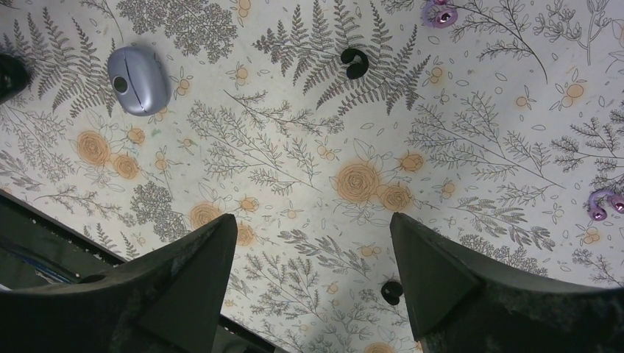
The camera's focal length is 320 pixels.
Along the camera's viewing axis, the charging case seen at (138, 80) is 0.289 m out.
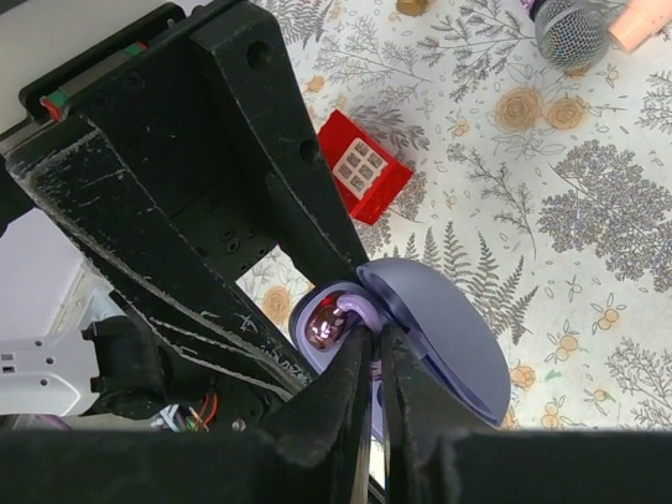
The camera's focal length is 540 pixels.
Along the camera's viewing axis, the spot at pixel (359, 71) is 0.556 m out.
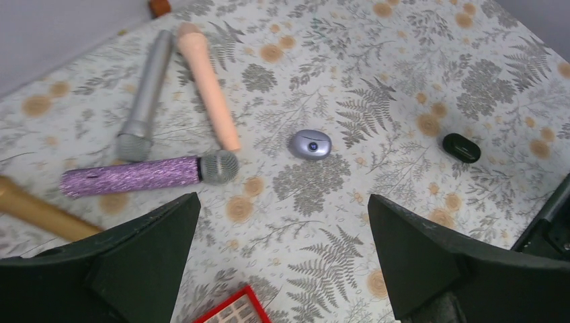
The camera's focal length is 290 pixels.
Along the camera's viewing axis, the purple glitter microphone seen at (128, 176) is 0.397 m out.
